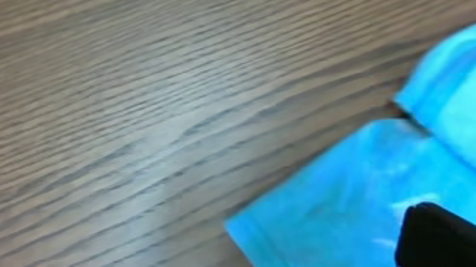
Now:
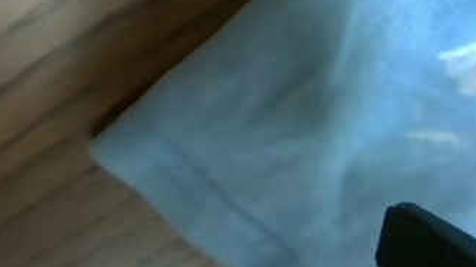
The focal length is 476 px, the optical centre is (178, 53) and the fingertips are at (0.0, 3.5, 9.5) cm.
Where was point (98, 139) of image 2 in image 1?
[228, 220]
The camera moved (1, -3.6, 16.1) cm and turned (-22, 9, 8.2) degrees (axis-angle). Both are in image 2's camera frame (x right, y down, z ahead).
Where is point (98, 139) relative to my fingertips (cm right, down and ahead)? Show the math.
Same point in image 1: (228, 220)
Lens distortion: small
Corrected for the turn = (228, 220) rotated by (22, -9, -8.2) degrees = (161, 28)
Disparity in y = 28 − 139 = -111 px
Pixels from centre = 28 − 53 = -25 px
Depth = (focal length × move down − pixels from centre × move ahead) ÷ disparity = (476 × (-3.6) − (-25) × 16.1) ÷ (-111) = (-1713.6 − (-402.5)) ÷ (-111) = -1311.1 ÷ (-111) = 11.8 cm
Right of the camera = (x − centre x) × depth ÷ focal length = (98 − 178) × 11.8 ÷ 476 = -2.0 cm
Down from the camera = (y − centre y) × depth ÷ focal length = (139 − 53) × 11.8 ÷ 476 = 2.1 cm
Offset = (right, down, depth) − fingertips = (-2.0, 2.1, 11.8) − (0.0, 3.5, 9.5) = (-2.0, -1.4, 2.3) cm
Between the fingers? no
